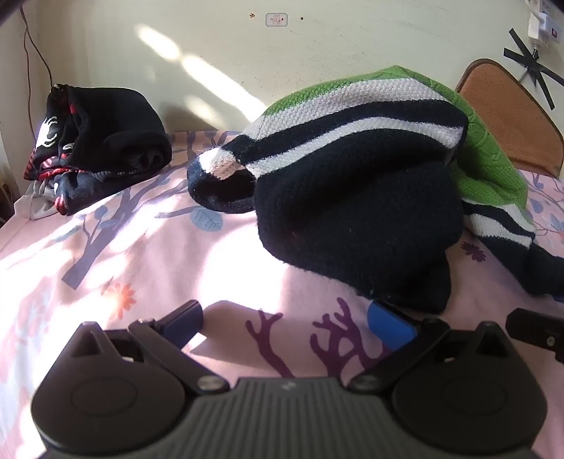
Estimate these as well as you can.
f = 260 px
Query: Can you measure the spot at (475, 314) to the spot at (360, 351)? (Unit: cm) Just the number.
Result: 8.7
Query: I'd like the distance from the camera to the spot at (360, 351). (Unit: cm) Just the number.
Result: 12.7
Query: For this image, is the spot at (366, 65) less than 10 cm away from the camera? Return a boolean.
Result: false
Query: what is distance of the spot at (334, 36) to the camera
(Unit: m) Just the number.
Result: 0.302
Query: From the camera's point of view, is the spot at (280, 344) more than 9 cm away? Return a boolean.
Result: true
